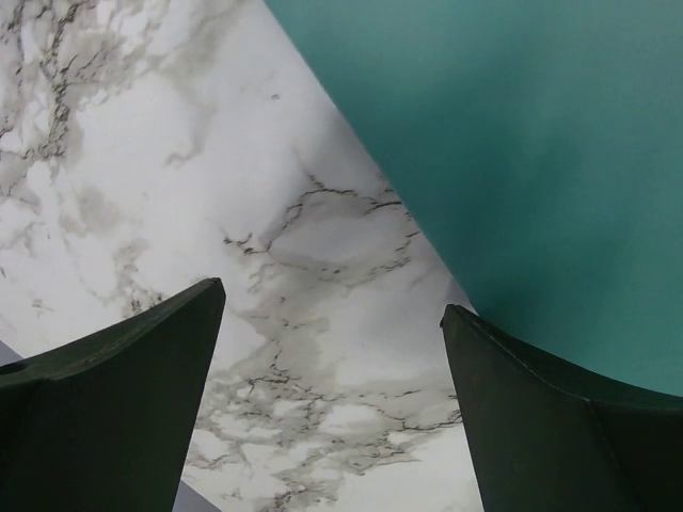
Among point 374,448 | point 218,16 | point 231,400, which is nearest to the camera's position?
point 218,16

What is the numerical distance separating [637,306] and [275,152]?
131 millimetres

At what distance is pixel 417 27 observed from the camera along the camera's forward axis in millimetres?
111

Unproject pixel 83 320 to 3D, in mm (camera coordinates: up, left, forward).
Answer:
(-36, 160, 253)

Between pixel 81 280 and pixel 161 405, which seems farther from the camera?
pixel 81 280

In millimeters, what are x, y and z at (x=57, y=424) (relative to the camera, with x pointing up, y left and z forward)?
(-27, 48, 68)

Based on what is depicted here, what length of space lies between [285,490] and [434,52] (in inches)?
11.35

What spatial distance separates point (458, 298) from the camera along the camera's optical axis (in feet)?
0.509

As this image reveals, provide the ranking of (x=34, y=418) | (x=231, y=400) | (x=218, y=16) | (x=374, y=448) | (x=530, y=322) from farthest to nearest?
(x=231, y=400)
(x=374, y=448)
(x=530, y=322)
(x=218, y=16)
(x=34, y=418)

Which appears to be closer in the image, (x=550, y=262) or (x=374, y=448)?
(x=550, y=262)

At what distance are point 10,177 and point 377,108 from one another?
18.9cm

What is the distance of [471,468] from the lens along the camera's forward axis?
21.0 cm

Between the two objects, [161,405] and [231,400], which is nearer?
[161,405]

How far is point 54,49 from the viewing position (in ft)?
0.501

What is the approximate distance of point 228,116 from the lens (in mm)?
145

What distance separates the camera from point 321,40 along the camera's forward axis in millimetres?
121

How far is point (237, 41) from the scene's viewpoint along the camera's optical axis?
0.129 m

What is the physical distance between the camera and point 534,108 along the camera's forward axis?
0.370 feet

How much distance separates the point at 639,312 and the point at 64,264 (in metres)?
0.267

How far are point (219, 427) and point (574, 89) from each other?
0.266 metres

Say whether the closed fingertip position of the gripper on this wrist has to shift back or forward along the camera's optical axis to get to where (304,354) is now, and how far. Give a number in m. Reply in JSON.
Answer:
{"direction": "forward", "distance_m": 0.053}

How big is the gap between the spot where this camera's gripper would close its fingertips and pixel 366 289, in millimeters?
25

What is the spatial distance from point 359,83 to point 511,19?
4.4 cm

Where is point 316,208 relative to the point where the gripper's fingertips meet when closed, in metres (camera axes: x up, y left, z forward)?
(0.038, 0.004, 0.004)

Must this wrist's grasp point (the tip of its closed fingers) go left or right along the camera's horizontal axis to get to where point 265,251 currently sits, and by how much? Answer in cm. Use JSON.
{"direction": "left", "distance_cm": 2.6}

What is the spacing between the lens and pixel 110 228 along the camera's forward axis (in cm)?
19.8

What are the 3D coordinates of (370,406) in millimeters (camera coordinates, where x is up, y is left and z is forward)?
(-73, -13, 208)
